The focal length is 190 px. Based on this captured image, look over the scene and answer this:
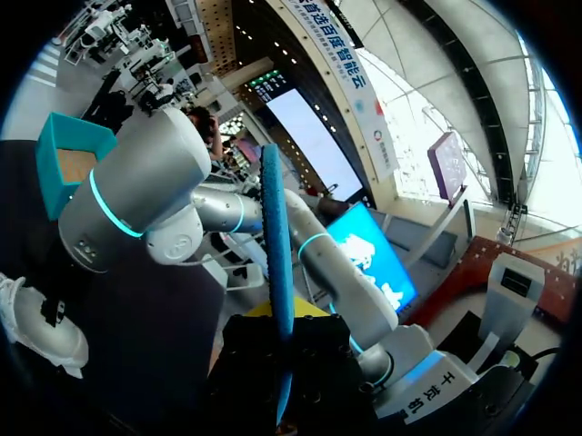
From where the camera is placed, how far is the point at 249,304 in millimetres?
2860

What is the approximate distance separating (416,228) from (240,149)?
6.291 m

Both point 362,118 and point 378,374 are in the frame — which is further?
point 362,118

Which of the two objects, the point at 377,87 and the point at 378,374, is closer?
the point at 378,374

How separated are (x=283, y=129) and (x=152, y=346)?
7909 millimetres

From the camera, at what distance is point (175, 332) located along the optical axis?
46.1 centimetres

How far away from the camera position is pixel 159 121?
0.128 meters

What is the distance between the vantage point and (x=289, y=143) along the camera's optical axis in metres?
7.183

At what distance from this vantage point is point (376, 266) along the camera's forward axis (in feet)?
4.733

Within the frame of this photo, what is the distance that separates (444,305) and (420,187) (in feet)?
20.034

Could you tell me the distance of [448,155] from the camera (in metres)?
1.431

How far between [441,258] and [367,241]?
1.686 metres

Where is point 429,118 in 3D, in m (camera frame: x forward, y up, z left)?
(4.553, 3.562, -4.794)

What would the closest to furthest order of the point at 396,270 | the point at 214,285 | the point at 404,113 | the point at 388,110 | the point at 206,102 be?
1. the point at 214,285
2. the point at 396,270
3. the point at 404,113
4. the point at 388,110
5. the point at 206,102

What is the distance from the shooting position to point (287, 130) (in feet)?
23.035

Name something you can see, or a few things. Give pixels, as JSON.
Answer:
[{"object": "insole", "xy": [277, 263]}]

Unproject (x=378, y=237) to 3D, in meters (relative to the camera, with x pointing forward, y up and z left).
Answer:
(1.467, -0.124, -0.736)

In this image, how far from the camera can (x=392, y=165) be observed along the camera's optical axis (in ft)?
22.631
